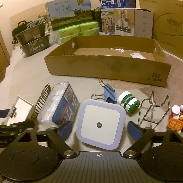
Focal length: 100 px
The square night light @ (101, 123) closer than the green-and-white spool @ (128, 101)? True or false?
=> True.
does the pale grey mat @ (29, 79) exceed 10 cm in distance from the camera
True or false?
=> True.
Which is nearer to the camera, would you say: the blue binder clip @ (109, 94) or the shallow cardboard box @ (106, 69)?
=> blue binder clip
